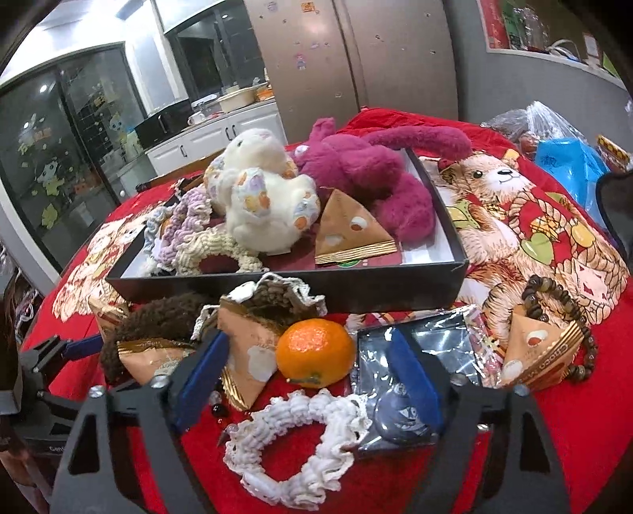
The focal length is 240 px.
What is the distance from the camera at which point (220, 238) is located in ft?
0.55

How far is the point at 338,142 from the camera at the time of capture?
0.20 m

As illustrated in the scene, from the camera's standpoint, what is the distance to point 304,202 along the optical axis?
16.1cm

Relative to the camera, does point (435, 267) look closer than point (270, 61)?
Yes

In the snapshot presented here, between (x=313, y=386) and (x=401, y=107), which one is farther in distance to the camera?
(x=401, y=107)

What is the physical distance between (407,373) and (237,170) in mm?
153

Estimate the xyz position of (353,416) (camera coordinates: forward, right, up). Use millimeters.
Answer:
(90, 19, -66)

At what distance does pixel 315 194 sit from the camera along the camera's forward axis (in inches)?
6.82

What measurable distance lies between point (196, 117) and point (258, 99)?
0.52 metres

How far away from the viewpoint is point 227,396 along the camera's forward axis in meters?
0.12

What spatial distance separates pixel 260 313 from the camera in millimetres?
131

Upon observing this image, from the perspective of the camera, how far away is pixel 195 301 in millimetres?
144

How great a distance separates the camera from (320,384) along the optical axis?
11.0 centimetres

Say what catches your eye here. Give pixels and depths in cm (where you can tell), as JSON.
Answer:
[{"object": "bead bracelet", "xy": [554, 288]}, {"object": "black box", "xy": [283, 263], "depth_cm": 18.5}, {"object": "tan packet", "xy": [245, 356], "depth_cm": 11.7}, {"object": "white scrunchie", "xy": [297, 431], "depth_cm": 10.2}, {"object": "blue bag", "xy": [565, 166]}, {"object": "orange", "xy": [314, 351], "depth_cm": 10.6}]

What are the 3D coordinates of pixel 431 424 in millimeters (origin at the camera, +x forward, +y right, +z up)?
(59, 39, -52)

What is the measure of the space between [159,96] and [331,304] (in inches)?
100.70

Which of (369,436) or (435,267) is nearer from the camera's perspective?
(369,436)

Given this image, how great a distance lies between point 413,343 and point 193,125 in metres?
2.02
